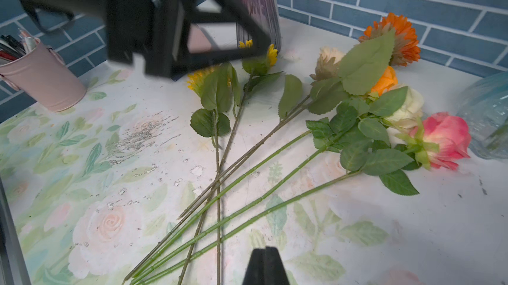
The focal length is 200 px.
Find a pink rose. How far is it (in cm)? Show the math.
Pixel: (447, 130)
Opposite edges: (445, 166), (447, 112)
Span in the image = √((447 - 445)² + (166 - 112)²) = 54 px
Real span ≈ 7.2 cm
Distance = focal length × real span / span in the image = 200 × 7.2 / 54 = 26.7 cm
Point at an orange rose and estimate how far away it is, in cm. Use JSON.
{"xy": [388, 81], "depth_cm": 33.0}
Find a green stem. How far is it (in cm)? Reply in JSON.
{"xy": [307, 193], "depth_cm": 29.0}
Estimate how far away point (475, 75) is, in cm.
39.5
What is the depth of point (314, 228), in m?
0.266
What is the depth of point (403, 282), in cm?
22.5
